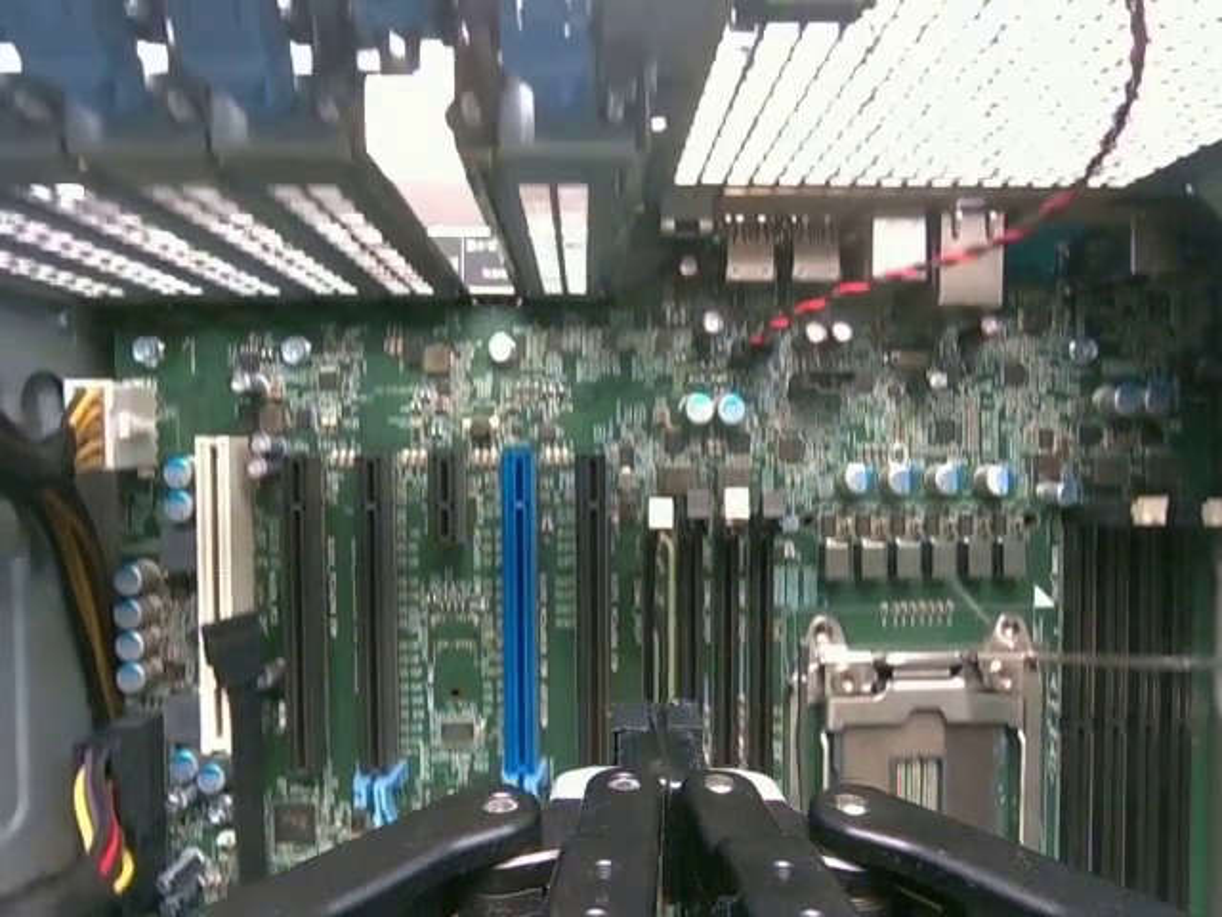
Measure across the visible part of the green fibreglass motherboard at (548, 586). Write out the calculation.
Actual size: about 30.3 cm
Endpoints: (167, 584), (1191, 590)
Size in the image = sqrt((1191 - 167)^2 + (590 - 584)^2) = 1024 px
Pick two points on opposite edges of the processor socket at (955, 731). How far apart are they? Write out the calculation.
Actual size: about 6.8 cm
Endpoints: (820, 731), (1041, 731)
Size in the image = 1041 - 820 = 221 px
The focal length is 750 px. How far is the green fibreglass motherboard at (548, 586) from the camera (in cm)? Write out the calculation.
Depth = focal length * actual size / size in the image = 750 * 30.3 / 1024 = 22.2 cm
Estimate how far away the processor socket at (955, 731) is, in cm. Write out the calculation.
Depth = focal length * actual size / size in the image = 750 * 6.8 / 221 = 23.1 cm
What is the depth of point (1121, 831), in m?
0.224
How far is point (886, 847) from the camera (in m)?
0.092
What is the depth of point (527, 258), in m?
0.170
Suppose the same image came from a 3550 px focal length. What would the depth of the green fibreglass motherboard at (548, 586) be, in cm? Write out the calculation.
Depth = focal length * actual size / size in the image = 3550 * 30.3 / 1024 = 105.0 cm
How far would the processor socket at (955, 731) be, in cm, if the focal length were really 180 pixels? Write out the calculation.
Depth = focal length * actual size / size in the image = 180 * 6.8 / 221 = 5.5 cm
